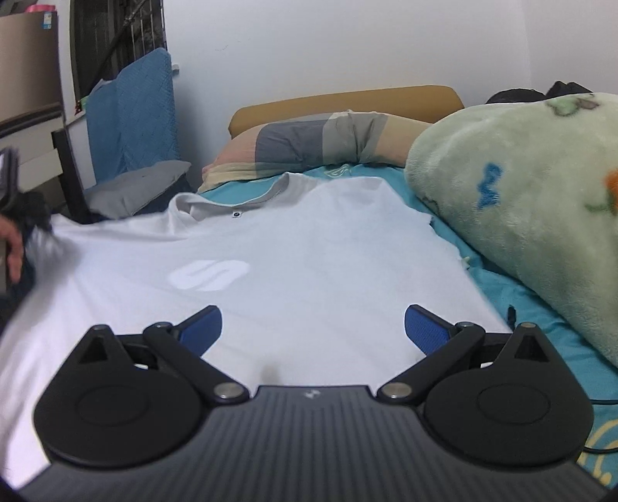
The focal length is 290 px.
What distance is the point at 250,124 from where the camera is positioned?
0.91 meters

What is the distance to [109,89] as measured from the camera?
962 mm

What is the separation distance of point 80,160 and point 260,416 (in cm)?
196.3

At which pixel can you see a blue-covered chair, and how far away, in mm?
[131, 116], 930 mm

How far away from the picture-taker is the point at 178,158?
0.95 m

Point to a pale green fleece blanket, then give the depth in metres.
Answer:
[521,201], 0.224 metres

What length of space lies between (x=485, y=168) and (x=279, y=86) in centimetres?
92.7

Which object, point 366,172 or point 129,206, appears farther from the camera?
point 129,206

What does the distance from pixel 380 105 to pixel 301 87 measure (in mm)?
317

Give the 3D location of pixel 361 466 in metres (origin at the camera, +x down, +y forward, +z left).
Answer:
(0.038, 0.037, -0.008)

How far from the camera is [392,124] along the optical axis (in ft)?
2.02

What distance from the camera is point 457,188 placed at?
12.10 inches

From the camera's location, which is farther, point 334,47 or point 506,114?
point 334,47

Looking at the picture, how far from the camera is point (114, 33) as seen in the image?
0.97 meters

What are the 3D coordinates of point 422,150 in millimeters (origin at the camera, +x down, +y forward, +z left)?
(-123, 364, -150)

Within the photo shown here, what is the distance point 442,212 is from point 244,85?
37.94 inches

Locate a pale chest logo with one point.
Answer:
[208,274]

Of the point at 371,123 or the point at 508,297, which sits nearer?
the point at 508,297

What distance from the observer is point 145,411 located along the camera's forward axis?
0.04 meters

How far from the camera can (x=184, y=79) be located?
101.1 centimetres

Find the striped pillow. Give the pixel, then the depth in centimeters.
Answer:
(309, 143), 63.9 centimeters
